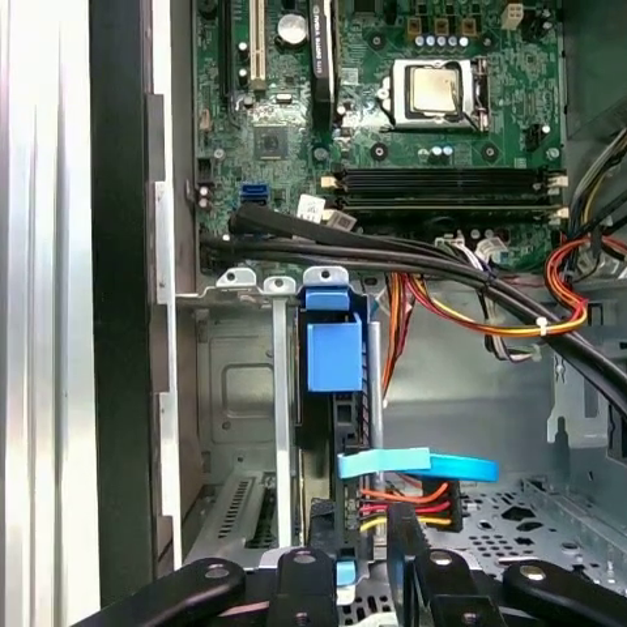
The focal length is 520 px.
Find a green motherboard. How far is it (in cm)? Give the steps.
Location: (260, 136)
Edge pixels: (196, 118), (560, 110)
Size in the image = √((560 − 196)² + (118 − 110)²) = 364 px
Actual size ≈ 24.6 cm
Depth = focal length × actual size ÷ size in the image = 520 × 24.6 ÷ 364 = 35.1 cm
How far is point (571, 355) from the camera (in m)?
0.267
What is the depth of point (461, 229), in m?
0.335
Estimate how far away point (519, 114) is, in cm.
34.8
